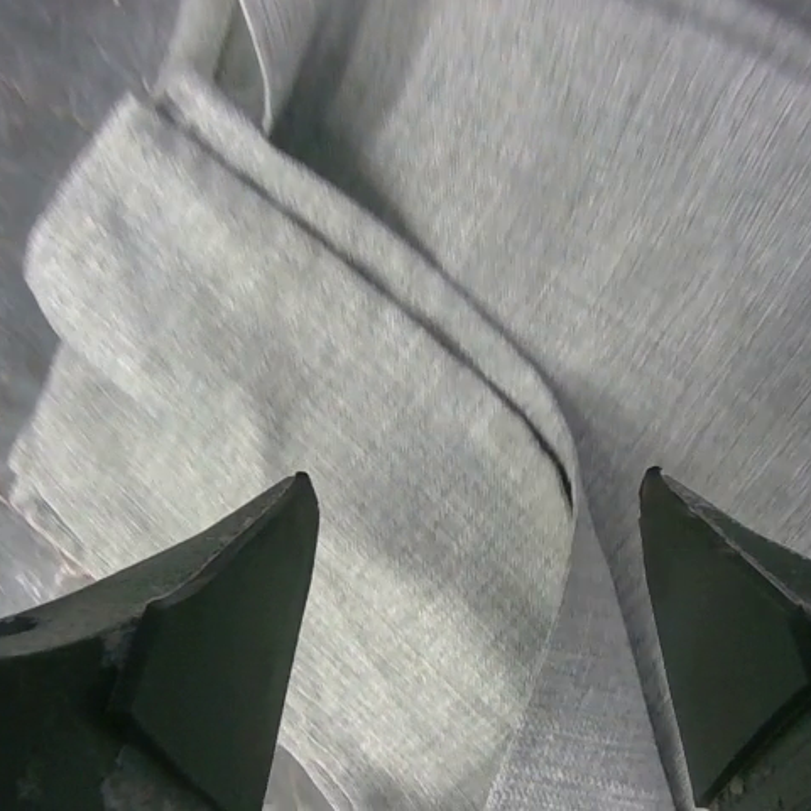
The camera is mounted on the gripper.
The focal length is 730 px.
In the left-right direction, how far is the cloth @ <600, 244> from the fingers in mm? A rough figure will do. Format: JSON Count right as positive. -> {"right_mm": 30}
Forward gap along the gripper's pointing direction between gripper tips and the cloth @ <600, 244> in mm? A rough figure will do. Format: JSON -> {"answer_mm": 62}
